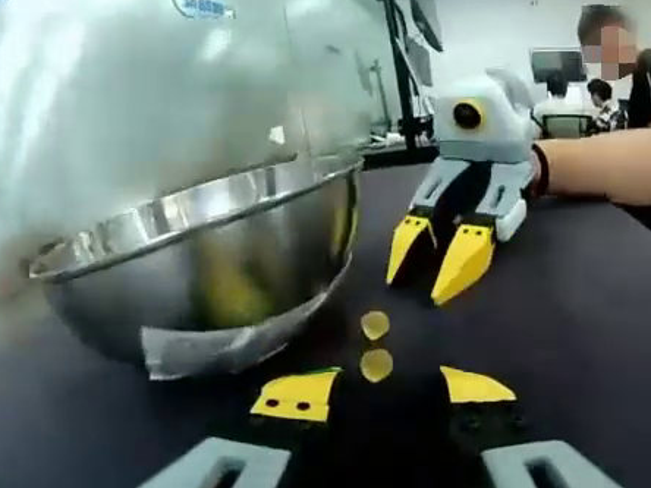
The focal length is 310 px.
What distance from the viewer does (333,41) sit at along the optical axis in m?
1.34

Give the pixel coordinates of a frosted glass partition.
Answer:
[120,65]

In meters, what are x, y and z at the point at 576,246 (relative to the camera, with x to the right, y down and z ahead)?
(0.204, 0.002, 0.193)

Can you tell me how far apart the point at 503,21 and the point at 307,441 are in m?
4.04

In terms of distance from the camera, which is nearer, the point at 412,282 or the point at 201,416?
the point at 201,416

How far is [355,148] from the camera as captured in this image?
1.65 meters

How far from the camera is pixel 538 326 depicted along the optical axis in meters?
0.14

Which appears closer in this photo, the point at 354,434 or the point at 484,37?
the point at 354,434

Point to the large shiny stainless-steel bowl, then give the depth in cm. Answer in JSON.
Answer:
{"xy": [194, 263], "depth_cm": 8.3}

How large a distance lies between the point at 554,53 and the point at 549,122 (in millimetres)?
1165

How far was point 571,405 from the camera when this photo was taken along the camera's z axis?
0.08m

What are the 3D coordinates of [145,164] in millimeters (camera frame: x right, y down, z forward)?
(-383, -162, 557)

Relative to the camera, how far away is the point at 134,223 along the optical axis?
0.19 m

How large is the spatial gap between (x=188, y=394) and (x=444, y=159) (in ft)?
0.88

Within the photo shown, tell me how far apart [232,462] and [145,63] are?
72.5 centimetres

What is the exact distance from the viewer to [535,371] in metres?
0.11

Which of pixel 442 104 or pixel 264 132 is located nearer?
pixel 442 104

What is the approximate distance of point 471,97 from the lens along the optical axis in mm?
194

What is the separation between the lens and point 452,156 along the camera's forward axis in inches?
9.70
